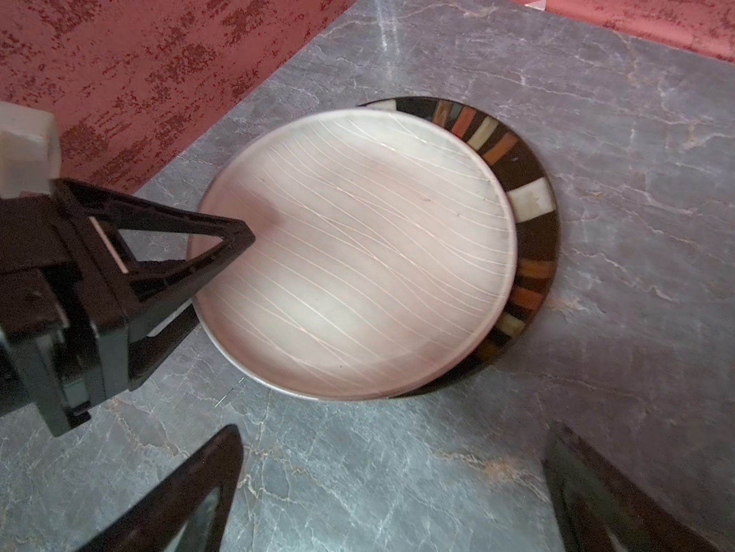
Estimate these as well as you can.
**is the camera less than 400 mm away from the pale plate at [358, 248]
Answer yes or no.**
yes

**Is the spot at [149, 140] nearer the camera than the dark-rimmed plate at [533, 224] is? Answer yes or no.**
no

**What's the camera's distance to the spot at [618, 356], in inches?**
The spot at [618, 356] sits about 6.9 in away.

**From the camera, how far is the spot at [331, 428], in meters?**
Looks like 0.199 m.

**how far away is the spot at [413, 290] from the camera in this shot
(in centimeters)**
Around 19.9 cm.

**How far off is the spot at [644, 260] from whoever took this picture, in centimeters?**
The camera is 19.0 cm from the spot at [644, 260].

